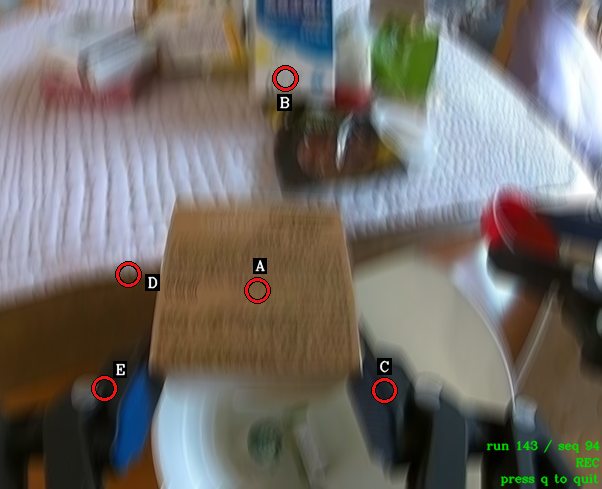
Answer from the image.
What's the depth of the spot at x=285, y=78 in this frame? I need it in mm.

175

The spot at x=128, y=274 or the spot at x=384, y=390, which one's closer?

spot at x=384, y=390

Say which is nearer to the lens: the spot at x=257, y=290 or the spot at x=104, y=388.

spot at x=104, y=388

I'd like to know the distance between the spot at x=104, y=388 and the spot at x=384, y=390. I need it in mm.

68

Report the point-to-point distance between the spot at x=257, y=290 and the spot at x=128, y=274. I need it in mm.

81

